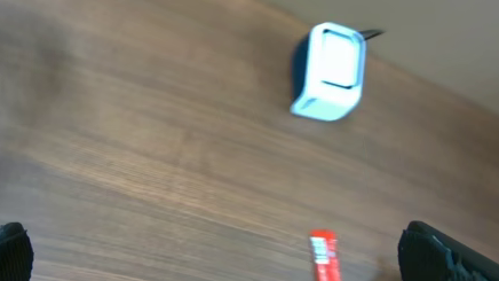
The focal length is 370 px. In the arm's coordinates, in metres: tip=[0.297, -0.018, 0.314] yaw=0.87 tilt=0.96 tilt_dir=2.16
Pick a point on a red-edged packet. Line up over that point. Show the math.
Red-edged packet: at (322, 236)
Going straight down, the gripper lands at: (94, 277)
Error right in the picture ≈ 0.283 m
Error up in the picture ≈ 0.053 m
Picture right, in the arm's axes = (cos(yaw), sin(yaw)) = (cos(0.87), sin(0.87)) = (0.645, 0.764)
Picture up, in the arm's axes = (-sin(yaw), cos(yaw)) = (-0.764, 0.645)
Move = error right × picture right + error up × picture up = 0.283 × (0.645, 0.764) + 0.053 × (-0.764, 0.645) = (0.142, 0.250) m
Target = tip + move = (0.297, -0.018) + (0.142, 0.250) = (0.439, 0.232) m
Distance to move = √(0.142² + 0.250²) = 0.288 m
Lined up before the move (within 0.02 m)? 0.288 ≥ 0.02, so no
